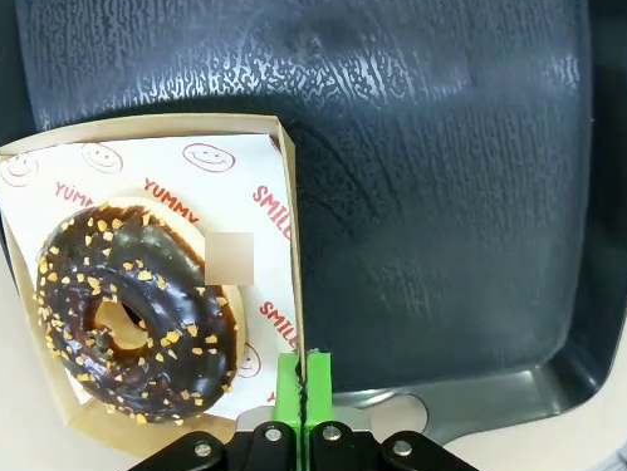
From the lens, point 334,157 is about 18 centimetres away.
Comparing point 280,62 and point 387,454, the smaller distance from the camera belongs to point 387,454.
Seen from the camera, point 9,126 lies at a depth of 16 centimetres.
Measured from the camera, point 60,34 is 16 centimetres away.
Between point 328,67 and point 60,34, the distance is 11 centimetres.
